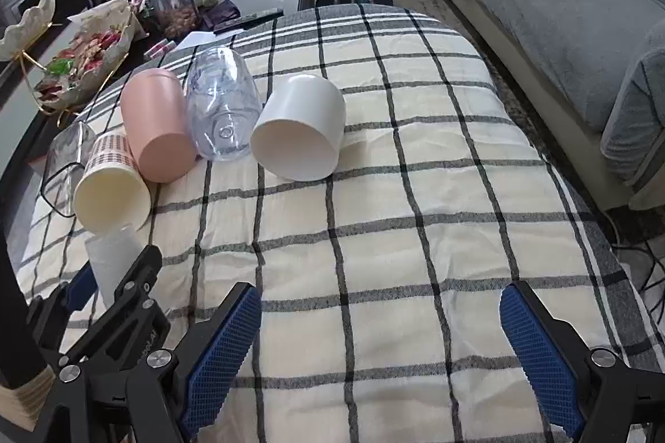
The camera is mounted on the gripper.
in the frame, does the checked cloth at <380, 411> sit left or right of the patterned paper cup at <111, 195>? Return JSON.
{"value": "right"}
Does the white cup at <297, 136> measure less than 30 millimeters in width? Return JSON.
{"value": false}
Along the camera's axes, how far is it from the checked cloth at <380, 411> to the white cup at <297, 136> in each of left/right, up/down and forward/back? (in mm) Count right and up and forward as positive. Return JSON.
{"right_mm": -57, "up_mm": 164, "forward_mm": 63}
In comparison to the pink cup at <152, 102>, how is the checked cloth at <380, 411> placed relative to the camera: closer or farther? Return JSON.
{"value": "closer"}
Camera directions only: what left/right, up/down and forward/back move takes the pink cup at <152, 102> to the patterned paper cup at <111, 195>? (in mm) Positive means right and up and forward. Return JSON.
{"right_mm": -15, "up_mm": -84, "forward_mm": -36}
